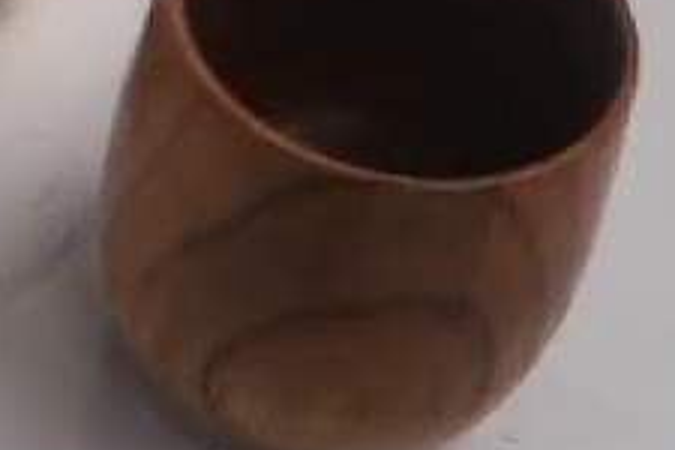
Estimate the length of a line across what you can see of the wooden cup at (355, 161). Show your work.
Real span ~ 6.7 cm
Edge pixels: (128, 86), (589, 240)
Span in the image = sqrt((589 - 128)**2 + (240 - 86)**2) = 486 px
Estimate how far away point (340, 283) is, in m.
0.194
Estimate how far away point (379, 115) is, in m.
0.254
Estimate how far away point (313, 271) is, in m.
0.194
